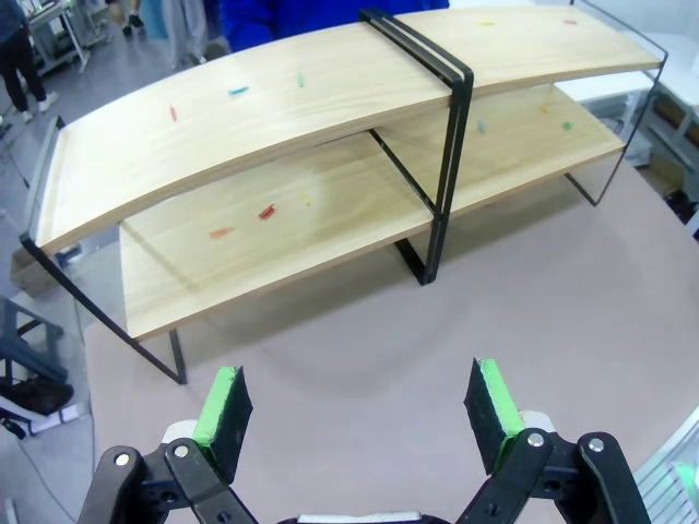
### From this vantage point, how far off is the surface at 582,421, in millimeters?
~481 millimeters

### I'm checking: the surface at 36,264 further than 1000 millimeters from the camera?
Yes

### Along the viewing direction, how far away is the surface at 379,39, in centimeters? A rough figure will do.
~40 centimeters

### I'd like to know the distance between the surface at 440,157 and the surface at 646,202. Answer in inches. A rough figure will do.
~21 inches

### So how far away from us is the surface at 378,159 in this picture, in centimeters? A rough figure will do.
~55 centimeters

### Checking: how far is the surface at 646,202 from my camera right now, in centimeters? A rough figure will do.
~69 centimeters

